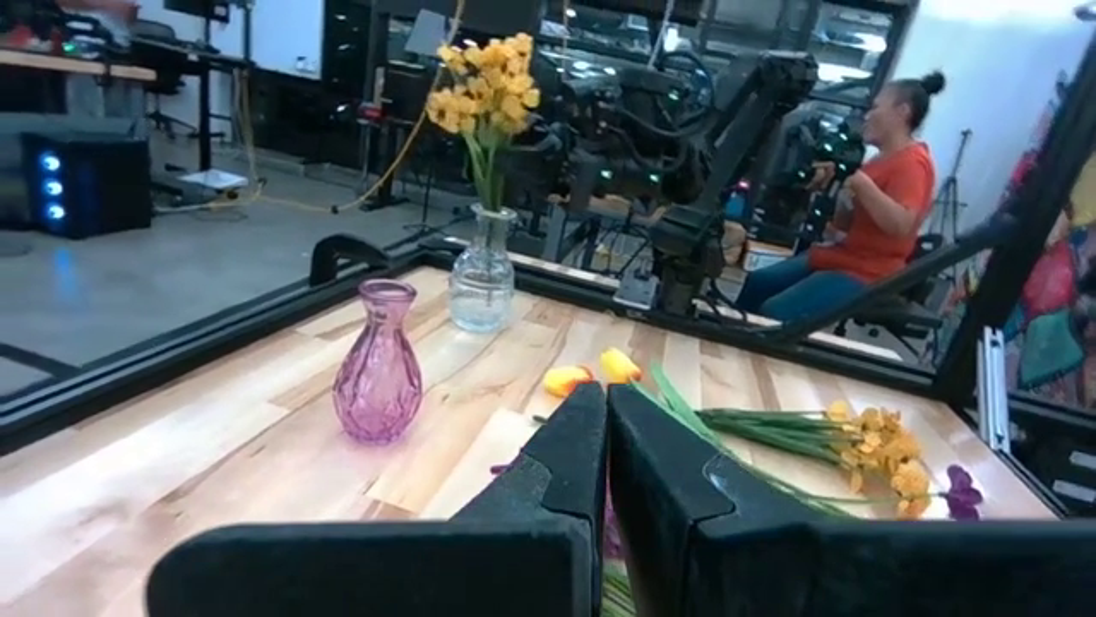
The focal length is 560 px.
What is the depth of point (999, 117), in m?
3.981
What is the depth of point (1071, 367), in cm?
241.7
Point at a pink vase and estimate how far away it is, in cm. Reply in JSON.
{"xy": [379, 379], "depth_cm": 37.1}
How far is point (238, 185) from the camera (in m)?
3.942
